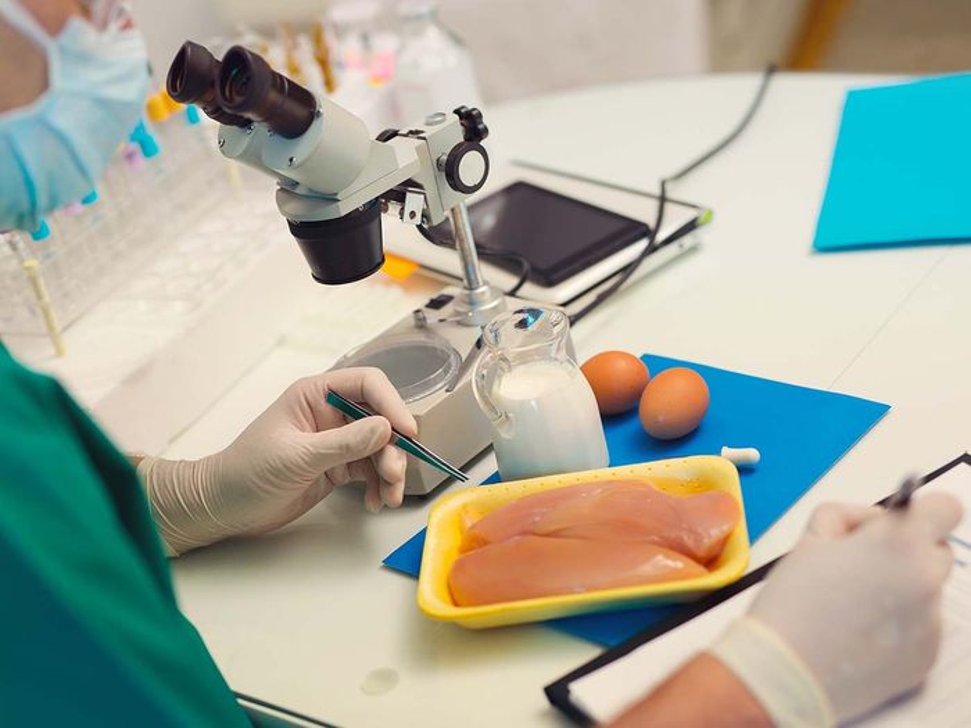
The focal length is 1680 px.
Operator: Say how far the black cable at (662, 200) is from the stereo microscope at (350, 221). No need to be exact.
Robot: 34 centimetres
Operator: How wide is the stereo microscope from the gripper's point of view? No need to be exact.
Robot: 14 centimetres
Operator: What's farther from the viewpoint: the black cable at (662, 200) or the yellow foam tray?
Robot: The black cable
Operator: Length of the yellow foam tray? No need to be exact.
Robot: 19 centimetres
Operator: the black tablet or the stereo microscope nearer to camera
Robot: The stereo microscope
